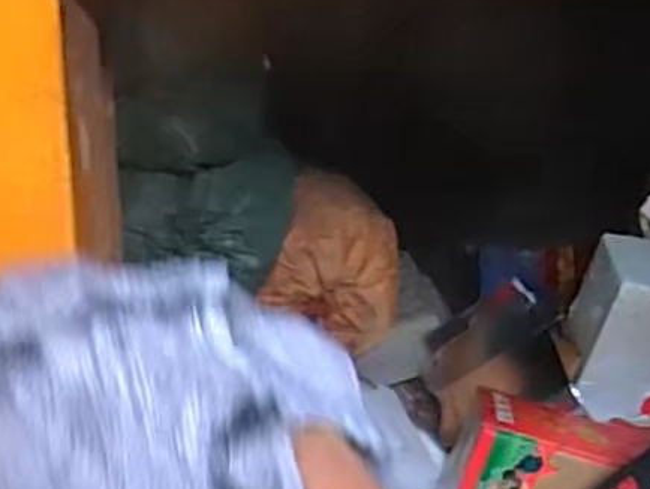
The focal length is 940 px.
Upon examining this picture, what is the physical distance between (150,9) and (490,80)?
118.8 centimetres

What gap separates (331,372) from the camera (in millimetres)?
320

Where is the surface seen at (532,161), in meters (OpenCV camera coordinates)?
(0.536, -0.213, 2.422)

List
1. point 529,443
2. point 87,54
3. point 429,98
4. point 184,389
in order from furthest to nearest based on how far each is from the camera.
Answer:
point 429,98, point 529,443, point 87,54, point 184,389

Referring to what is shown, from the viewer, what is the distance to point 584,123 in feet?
7.629

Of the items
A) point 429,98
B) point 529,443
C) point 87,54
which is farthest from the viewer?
point 429,98

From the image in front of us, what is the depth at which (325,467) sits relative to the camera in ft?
0.903

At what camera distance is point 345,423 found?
0.298 m

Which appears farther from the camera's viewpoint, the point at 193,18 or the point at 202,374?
the point at 193,18

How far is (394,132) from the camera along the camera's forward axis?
98.98 inches

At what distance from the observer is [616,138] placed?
2.294 meters

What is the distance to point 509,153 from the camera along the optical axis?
245.1cm

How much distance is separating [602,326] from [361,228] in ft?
1.801

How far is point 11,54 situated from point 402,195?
231.7 cm

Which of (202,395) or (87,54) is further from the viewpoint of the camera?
(87,54)

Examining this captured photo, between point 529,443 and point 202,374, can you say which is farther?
point 529,443

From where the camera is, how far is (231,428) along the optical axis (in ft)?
0.829

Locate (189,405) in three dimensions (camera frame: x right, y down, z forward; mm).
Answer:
(-36, 43, 251)

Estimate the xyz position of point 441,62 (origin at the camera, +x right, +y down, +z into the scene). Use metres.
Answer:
(0.298, -0.466, 2.415)

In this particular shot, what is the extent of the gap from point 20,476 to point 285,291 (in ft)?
5.097

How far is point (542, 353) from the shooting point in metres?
1.869

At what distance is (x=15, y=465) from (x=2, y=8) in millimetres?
130

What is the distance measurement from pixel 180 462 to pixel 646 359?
1515 mm
